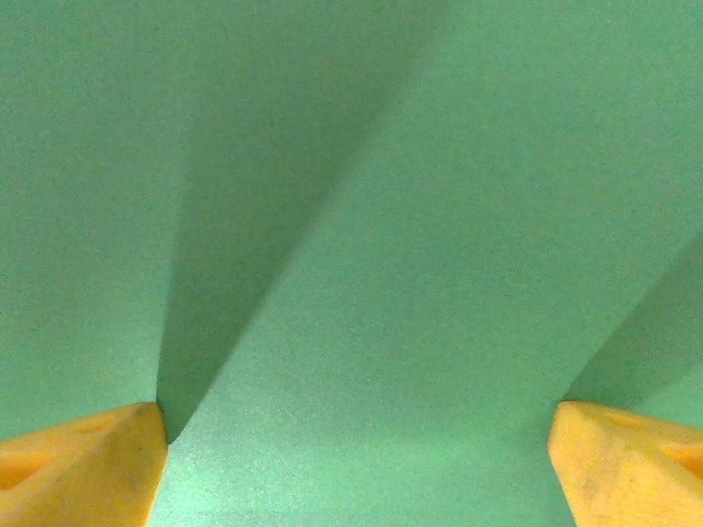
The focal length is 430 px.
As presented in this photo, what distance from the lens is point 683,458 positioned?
0.229 ft

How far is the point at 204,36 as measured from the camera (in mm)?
70

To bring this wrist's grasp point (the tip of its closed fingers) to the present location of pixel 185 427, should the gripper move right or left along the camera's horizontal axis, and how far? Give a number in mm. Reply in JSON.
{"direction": "left", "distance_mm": 37}

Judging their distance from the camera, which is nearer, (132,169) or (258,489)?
(132,169)

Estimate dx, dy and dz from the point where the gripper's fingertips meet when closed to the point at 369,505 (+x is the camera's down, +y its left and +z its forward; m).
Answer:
(0.020, -0.002, 0.004)

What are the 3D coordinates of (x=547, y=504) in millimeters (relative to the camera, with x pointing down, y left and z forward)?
(54, -44, 96)

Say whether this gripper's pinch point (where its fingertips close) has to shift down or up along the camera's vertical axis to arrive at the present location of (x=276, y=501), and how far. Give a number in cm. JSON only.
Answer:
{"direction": "down", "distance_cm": 1.9}

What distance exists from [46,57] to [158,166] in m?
0.024

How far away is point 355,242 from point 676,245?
5.9 cm

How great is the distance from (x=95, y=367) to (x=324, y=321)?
4.9 cm

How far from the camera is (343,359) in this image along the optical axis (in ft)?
0.284

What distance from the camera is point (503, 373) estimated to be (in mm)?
87

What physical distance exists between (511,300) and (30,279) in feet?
0.304

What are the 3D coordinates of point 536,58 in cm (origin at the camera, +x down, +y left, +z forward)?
(-3.3, -3.0, 7.0)

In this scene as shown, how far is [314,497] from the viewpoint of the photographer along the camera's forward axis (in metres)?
0.097

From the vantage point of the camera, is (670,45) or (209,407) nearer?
(670,45)

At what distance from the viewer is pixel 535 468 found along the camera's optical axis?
93 mm

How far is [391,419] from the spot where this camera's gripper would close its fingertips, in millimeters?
8

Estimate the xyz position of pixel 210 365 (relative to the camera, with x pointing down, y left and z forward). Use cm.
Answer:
(2.1, 2.9, 8.7)

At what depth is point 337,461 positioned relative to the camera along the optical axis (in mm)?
94

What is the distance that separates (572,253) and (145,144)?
0.259ft

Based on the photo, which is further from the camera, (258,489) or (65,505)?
(258,489)

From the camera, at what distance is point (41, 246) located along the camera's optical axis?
81 mm

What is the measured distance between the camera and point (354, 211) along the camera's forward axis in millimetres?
78

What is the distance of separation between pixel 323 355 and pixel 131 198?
4.6 centimetres
